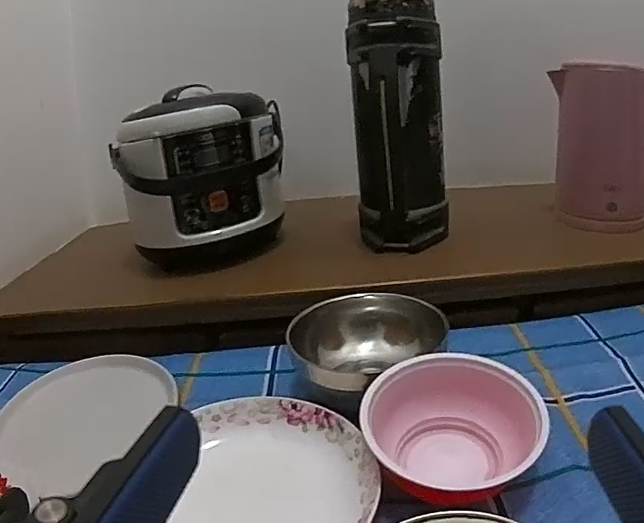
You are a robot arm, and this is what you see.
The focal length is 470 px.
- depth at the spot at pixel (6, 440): 34.2 cm
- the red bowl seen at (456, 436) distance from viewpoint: 30.9 cm
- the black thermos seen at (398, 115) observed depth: 48.3 cm
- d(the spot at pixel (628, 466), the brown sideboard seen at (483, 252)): 46.7 cm
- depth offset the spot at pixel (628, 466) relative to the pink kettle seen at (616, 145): -43.8 cm
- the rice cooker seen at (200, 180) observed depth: 51.7 cm
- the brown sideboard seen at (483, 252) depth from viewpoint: 52.1 cm
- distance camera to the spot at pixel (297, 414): 33.1 cm
